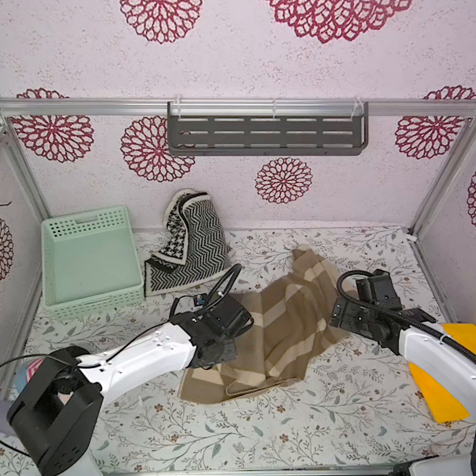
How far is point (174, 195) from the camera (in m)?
1.14
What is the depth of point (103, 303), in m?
1.02
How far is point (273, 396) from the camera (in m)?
0.90
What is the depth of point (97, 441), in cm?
83.5
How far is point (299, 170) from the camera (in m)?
1.13
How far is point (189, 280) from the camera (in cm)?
108.6
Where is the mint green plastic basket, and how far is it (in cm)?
(97, 243), 123.1 cm
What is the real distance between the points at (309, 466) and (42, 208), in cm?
101.5
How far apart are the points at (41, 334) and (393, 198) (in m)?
1.09
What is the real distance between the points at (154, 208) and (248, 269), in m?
0.35
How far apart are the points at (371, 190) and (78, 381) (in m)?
1.02
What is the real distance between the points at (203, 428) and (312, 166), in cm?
76.4
